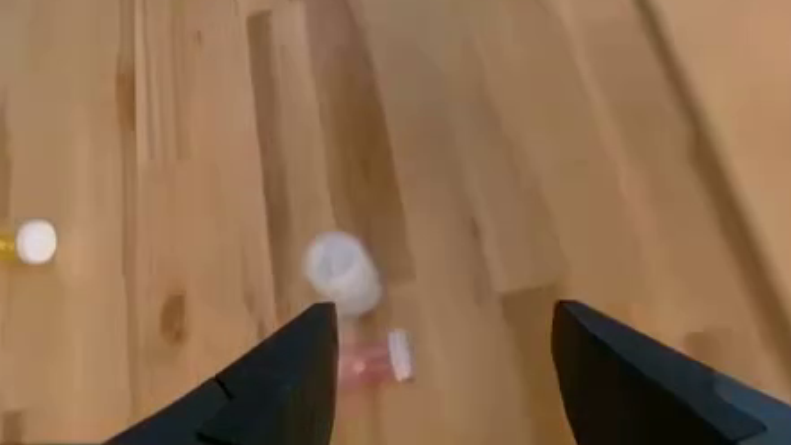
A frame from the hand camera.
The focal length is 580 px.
If an object sitting exactly at the photo's centre swapped places with the white cap at (34,234), which way would that object move, right or left?
A) left
B) right
Answer: A) left
If the image were flipped top to bottom before planning, on which side, left or right, would the white cap at (34,234) appear?
A) right
B) left
Answer: B) left
